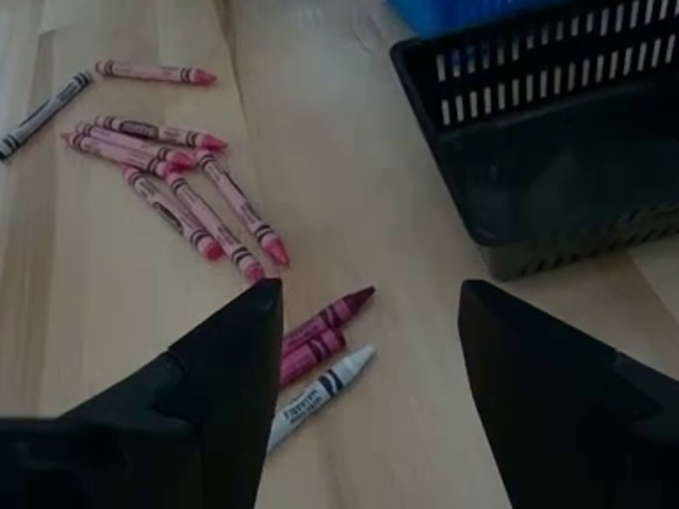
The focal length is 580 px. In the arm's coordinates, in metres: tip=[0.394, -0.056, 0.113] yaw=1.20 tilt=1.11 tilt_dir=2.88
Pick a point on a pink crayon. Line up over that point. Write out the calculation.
Pink crayon: at (197, 204)
Spot straight below the gripper: (430, 491)
Gap right in the image ~ -0.095 m
Gap up in the image ~ 0.132 m
Image right, in the arm's axes = (cos(yaw), sin(yaw)) = (cos(1.20), sin(1.20)) = (0.362, 0.932)
Image up, in the arm's axes = (-sin(yaw), cos(yaw)) = (-0.932, 0.362)
Move = gap right * image right + gap up * image up = -0.095 * (0.362, 0.932) + 0.132 * (-0.932, 0.362) = (-0.157, -0.041) m
New position = tip + move = (0.394, -0.056) + (-0.157, -0.041) = (0.237, -0.097) m
Distance to move = sqrt((-0.157)**2 + (-0.041)**2) = 0.162 m
Lined up to begin with (within 0.02 m)? 0.162 >= 0.02, so no
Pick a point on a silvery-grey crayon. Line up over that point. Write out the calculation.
Silvery-grey crayon: at (330, 383)
Spot straight below the gripper: (430, 491)
Gap right in the image ~ -0.031 m
Gap up in the image ~ 0.036 m
Image right, in the arm's axes = (cos(yaw), sin(yaw)) = (cos(1.20), sin(1.20)) = (0.362, 0.932)
Image up, in the arm's axes = (-sin(yaw), cos(yaw)) = (-0.932, 0.362)
Move = gap right * image right + gap up * image up = -0.031 * (0.362, 0.932) + 0.036 * (-0.932, 0.362) = (-0.045, -0.016) m
New position = tip + move = (0.394, -0.056) + (-0.045, -0.016) = (0.349, -0.072) m
Distance to move = sqrt((-0.045)**2 + (-0.016)**2) = 0.048 m
Lined up to begin with (within 0.02 m)? 0.048 >= 0.02, so no
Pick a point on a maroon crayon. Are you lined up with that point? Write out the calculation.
Maroon crayon: at (334, 316)
Spot straight below the gripper: (430, 491)
Gap right in the image ~ -0.029 m
Gap up in the image ~ 0.064 m
Image right, in the arm's axes = (cos(yaw), sin(yaw)) = (cos(1.20), sin(1.20)) = (0.362, 0.932)
Image up, in the arm's axes = (-sin(yaw), cos(yaw)) = (-0.932, 0.362)
Move = gap right * image right + gap up * image up = -0.029 * (0.362, 0.932) + 0.064 * (-0.932, 0.362) = (-0.070, -0.004) m
New position = tip + move = (0.394, -0.056) + (-0.070, -0.004) = (0.324, -0.060) m
Distance to move = sqrt((-0.070)**2 + (-0.004)**2) = 0.070 m
Lined up (within 0.02 m)? 0.070 >= 0.02, so no
